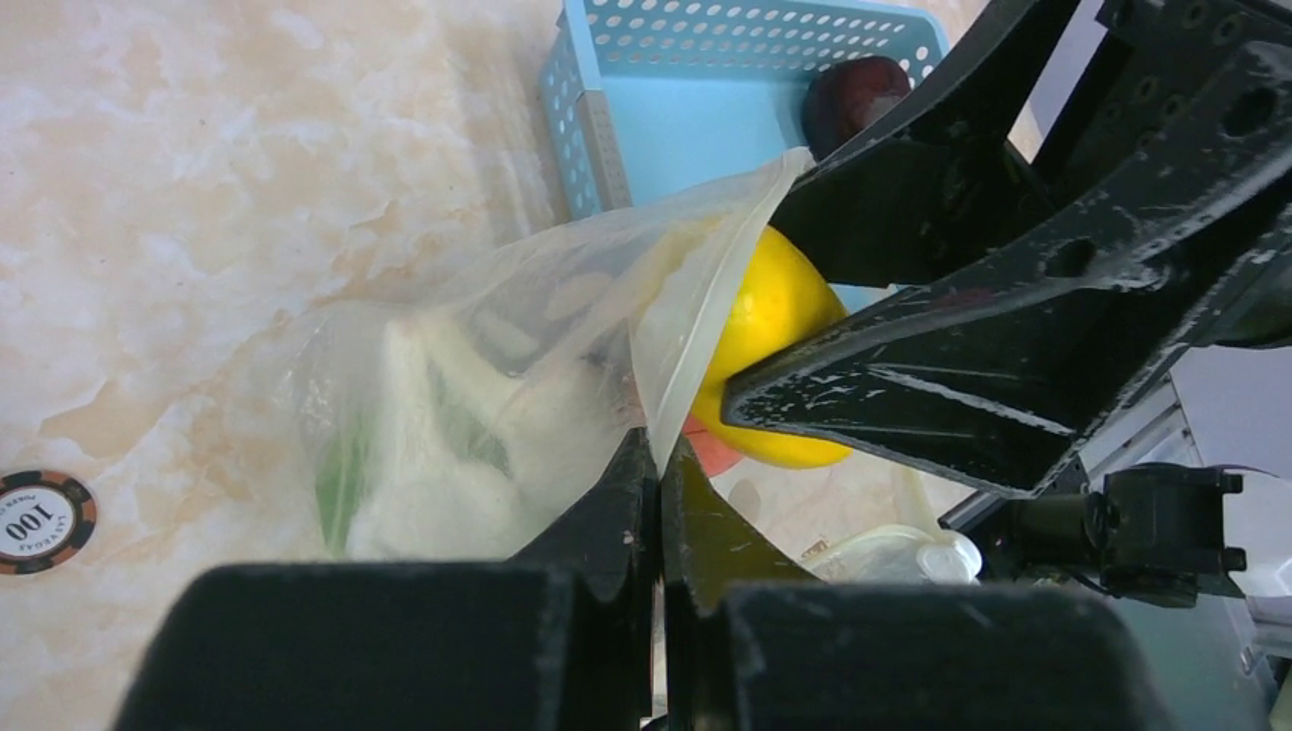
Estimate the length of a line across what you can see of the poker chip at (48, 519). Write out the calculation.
Actual size ≈ 3.8 cm
Opposite edges: (48, 471), (48, 568)
Size in the image = 568 - 471 = 97 px
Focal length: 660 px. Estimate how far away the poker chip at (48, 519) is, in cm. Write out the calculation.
Depth = focal length · actual size / size in the image = 660 · 3.8 / 97 = 25.9 cm
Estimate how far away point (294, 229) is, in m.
0.321
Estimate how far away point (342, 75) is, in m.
0.344
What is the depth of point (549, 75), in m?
0.370
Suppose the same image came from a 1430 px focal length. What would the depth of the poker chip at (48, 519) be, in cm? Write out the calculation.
Depth = focal length · actual size / size in the image = 1430 · 3.8 / 97 = 56.0 cm
